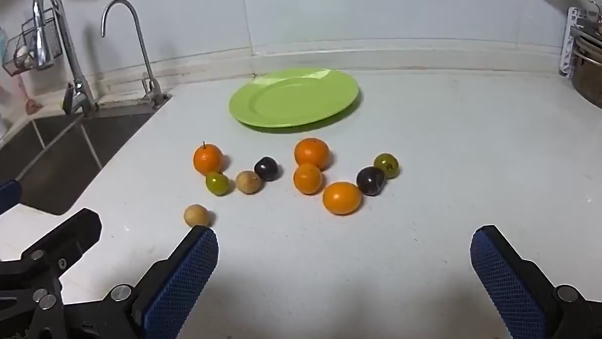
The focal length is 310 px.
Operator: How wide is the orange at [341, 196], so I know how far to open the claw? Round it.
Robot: Around 4 centimetres across.
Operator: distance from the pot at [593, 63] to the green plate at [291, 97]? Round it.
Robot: Estimated: 58 centimetres.
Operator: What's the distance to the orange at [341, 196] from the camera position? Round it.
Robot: It's 29 centimetres away.
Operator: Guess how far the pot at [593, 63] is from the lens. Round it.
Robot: About 43 centimetres.
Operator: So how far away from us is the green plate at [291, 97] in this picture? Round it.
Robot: The depth is 53 centimetres.
